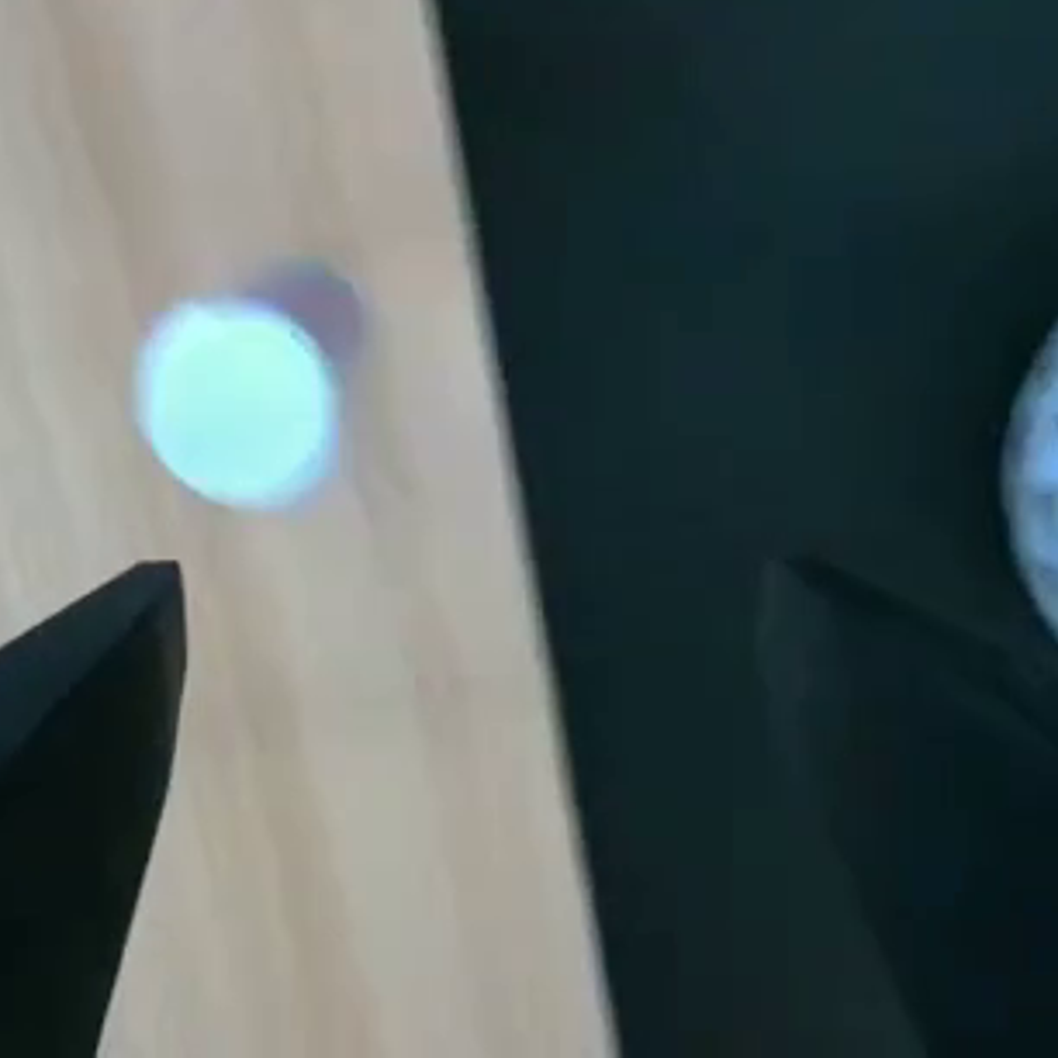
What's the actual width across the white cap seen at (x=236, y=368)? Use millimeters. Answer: The white cap seen at (x=236, y=368): about 27 mm.
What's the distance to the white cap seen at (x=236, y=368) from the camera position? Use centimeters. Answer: Estimated at 15.4 cm.
